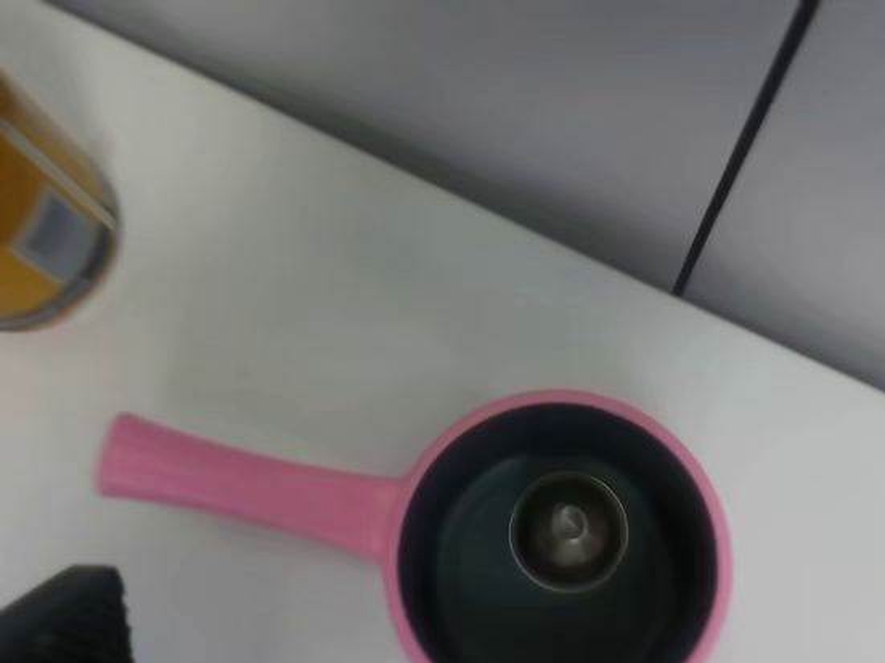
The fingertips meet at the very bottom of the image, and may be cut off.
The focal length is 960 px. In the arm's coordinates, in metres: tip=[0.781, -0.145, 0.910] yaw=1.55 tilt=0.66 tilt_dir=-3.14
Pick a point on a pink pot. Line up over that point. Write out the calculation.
Pink pot: pixel (707, 628)
Spot straight below the gripper: (537, 652)
Offset right in the image ≈ 0.040 m
Offset up in the image ≈ 0.005 m
Image right, in the arm's axes = (cos(yaw), sin(yaw)) = (cos(1.55), sin(1.55)) = (0.021, 1.000)
Image up, in the arm's axes = (-sin(yaw), cos(yaw)) = (-1.000, 0.021)
Move = offset right * image right + offset up * image up = 0.040 * (0.021, 1.000) + 0.005 * (-1.000, 0.021) = (-0.004, 0.040) m
New position = tip + move = (0.781, -0.145) + (-0.004, 0.040) = (0.777, -0.105) m
Length of the move = sqrt((-0.004)^2 + 0.040^2) = 0.040 m
Lined up to begin with (within 0.02 m)? 0.040 >= 0.02, so no
